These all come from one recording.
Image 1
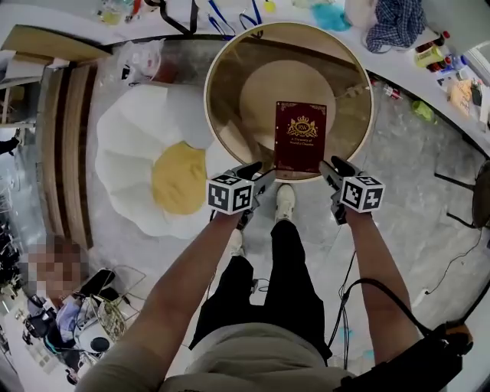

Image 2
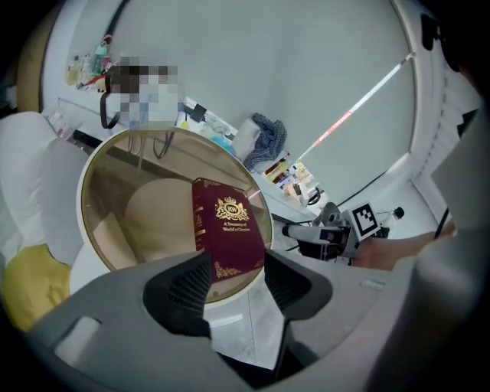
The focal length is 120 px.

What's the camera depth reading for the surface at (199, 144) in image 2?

53.7 cm

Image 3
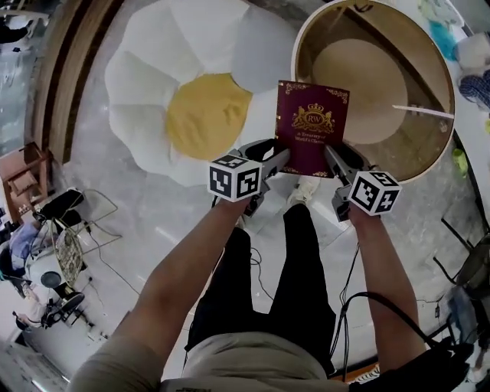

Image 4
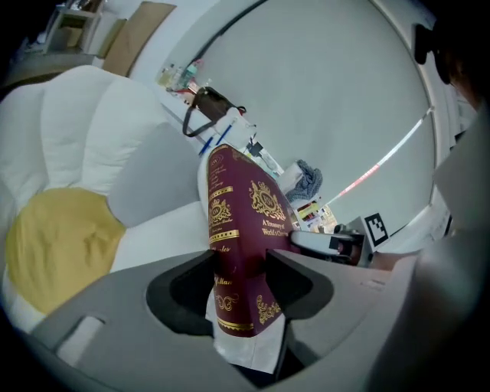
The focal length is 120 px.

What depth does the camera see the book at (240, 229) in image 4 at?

11.3 cm

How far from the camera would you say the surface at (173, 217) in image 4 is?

28.8 cm

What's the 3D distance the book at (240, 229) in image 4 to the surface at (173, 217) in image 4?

26.0 cm

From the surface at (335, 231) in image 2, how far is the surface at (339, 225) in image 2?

2.1 cm

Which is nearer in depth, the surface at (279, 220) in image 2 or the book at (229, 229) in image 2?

the book at (229, 229) in image 2

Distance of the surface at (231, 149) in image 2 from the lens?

71.3 cm

